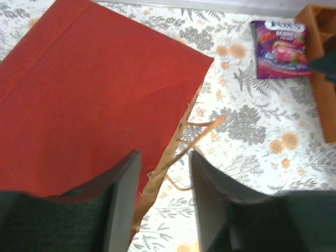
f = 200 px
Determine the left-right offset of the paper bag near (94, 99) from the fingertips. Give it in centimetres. Left: 8.4 centimetres.
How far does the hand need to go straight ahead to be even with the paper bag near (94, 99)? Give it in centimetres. 9.9 centimetres.
